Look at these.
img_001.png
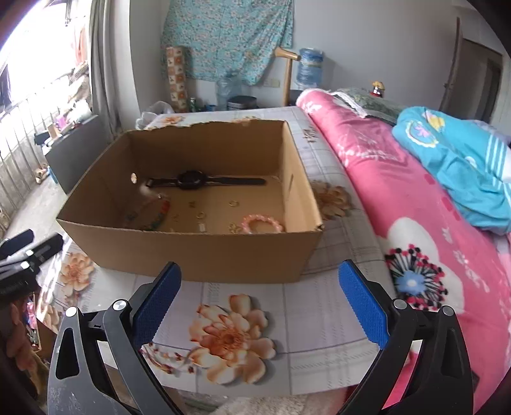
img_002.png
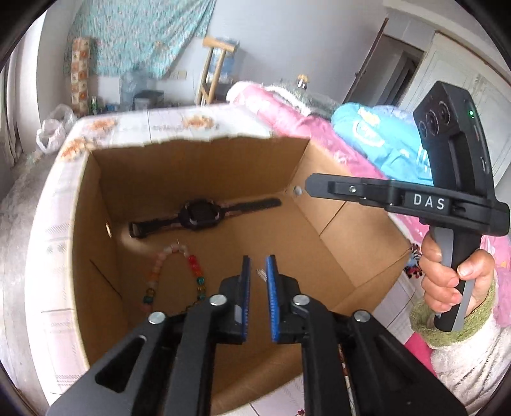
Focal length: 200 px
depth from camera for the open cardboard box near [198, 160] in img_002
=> 21.6 cm.
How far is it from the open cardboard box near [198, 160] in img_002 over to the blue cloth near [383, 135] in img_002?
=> 71.2 cm.
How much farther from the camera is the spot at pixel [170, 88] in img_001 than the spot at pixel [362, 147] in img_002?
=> 99.3 cm.
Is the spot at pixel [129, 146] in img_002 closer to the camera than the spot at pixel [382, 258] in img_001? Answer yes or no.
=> Yes.
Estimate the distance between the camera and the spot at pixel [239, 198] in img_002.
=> 30.3 cm.
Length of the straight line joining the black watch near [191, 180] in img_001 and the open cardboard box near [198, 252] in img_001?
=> 20.4 cm.
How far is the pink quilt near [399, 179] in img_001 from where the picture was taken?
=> 34.7 cm.
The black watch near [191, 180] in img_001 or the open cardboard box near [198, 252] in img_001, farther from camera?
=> The black watch.
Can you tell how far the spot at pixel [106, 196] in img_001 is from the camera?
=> 24.8 cm.
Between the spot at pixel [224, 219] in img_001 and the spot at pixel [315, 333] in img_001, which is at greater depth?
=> The spot at pixel [224, 219] in img_001.
